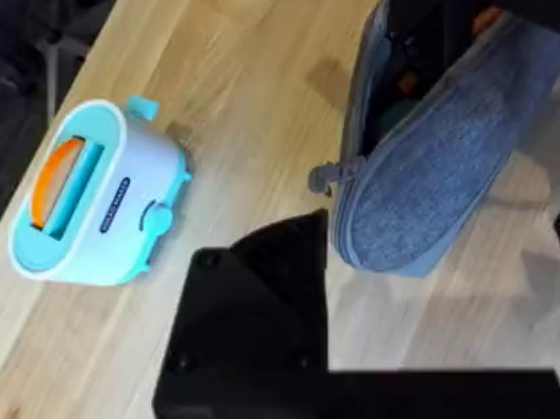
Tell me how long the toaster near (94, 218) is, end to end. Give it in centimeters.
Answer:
~14.7 cm
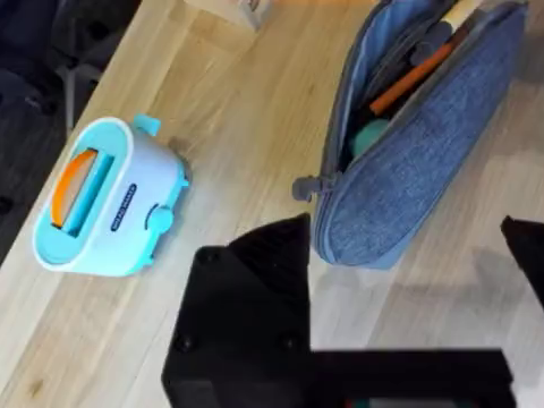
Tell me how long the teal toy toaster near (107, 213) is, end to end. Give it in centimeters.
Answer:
~14.8 cm
